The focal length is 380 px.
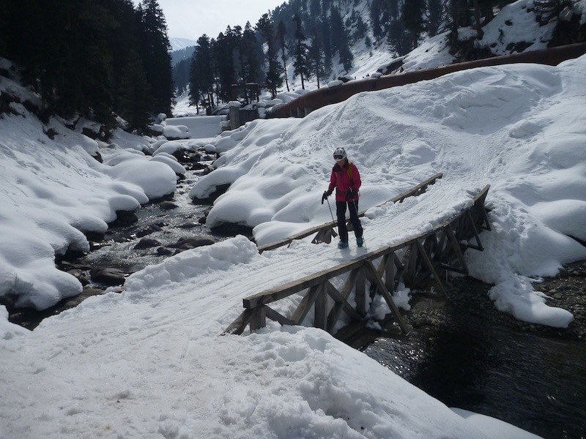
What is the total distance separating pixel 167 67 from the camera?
170ft

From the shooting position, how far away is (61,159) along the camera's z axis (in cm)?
1955

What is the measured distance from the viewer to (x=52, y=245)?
38.3 feet

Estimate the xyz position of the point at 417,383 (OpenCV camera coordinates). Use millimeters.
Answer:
(1928, 2553, 5914)

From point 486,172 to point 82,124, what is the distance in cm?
2464

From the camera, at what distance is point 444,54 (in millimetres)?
36312

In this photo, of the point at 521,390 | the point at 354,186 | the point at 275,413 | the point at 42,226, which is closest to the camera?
the point at 275,413

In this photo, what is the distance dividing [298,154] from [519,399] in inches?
593

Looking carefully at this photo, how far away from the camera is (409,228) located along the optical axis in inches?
376

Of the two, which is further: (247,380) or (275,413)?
(247,380)

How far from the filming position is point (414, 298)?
8.47m

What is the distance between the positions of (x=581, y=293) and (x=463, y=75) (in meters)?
15.7

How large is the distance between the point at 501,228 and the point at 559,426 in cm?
682

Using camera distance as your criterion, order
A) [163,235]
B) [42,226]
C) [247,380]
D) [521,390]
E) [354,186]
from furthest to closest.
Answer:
[163,235] > [42,226] > [354,186] > [521,390] > [247,380]

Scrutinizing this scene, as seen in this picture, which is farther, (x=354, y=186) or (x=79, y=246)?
(x=79, y=246)

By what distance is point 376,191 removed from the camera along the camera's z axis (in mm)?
13656

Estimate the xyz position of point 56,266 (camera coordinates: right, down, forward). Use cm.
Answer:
(-704, 141, 1135)

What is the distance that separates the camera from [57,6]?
21.2 meters

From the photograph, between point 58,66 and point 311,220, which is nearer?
point 311,220

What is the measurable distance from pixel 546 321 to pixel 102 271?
1091cm

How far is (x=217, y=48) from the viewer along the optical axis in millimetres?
61750

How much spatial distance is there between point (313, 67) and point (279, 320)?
242ft

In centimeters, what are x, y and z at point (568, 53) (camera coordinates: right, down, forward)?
(1555, -942, 2153)
